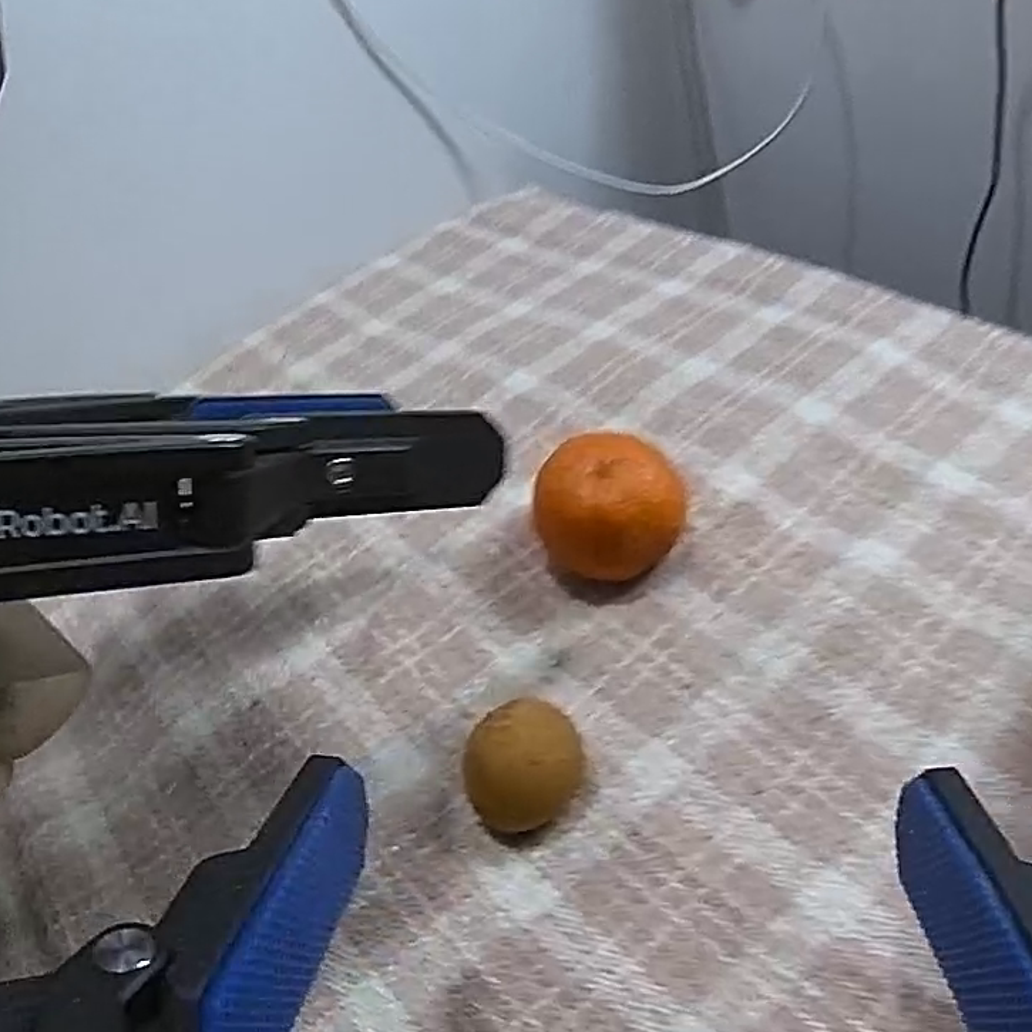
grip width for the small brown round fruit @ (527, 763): 25 mm
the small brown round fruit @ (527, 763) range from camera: 169 mm
